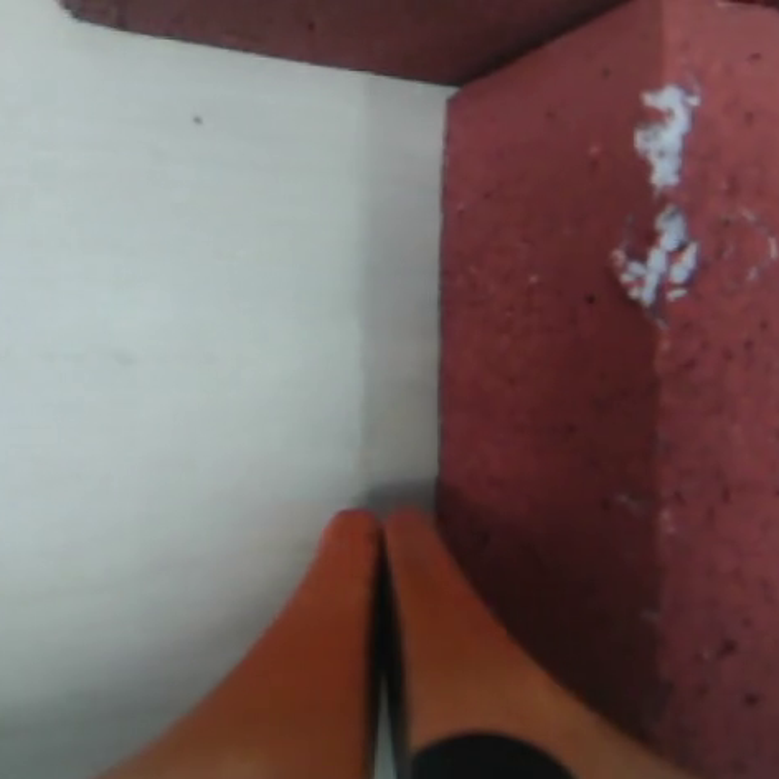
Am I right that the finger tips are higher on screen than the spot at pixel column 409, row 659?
yes
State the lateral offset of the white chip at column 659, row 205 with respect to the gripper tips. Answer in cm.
right: 3.0 cm
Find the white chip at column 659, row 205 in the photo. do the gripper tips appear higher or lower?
lower
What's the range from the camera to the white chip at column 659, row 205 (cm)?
9.1 cm
